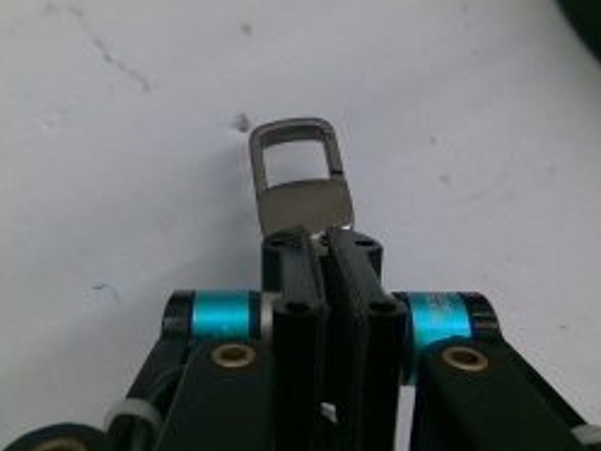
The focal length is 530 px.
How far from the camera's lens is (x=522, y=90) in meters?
0.165

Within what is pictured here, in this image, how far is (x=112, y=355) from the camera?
0.122 m

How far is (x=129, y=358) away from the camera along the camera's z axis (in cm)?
12.2

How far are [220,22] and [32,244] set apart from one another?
0.085 metres

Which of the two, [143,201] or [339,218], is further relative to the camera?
[143,201]

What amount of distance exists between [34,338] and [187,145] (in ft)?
0.208

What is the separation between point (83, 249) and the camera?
13.0 cm

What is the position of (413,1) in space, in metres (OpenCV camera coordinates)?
(0.036, -0.071, 0.172)

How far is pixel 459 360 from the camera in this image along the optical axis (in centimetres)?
7.4

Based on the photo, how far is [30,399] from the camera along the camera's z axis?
0.380ft

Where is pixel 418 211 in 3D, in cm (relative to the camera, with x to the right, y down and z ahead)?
(3.2, -0.4, 14.6)

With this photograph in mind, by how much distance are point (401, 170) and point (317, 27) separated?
2.07 inches

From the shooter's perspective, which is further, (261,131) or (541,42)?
(541,42)

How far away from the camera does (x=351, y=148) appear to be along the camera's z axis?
15.1 cm

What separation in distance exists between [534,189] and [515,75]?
1.50 inches

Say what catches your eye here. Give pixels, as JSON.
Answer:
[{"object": "small grey metal clasp", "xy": [300, 177]}]

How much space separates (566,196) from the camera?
154 millimetres

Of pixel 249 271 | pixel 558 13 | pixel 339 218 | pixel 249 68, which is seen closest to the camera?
pixel 339 218
